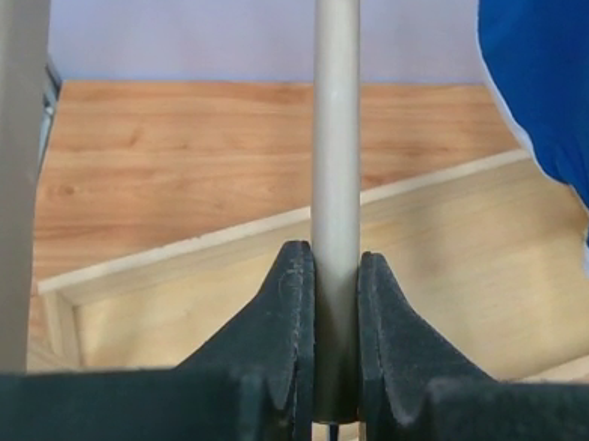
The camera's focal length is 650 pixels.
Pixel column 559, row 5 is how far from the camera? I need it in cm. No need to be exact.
Pixel column 559, row 5 sits about 35cm away.

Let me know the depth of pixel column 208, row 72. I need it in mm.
Somewhere near 777mm.

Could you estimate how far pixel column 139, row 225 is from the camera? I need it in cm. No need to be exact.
Somewhere near 70cm.

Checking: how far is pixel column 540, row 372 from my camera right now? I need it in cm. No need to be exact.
I'd estimate 61cm.

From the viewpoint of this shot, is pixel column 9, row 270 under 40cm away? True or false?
True

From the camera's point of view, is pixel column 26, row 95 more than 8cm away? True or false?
True

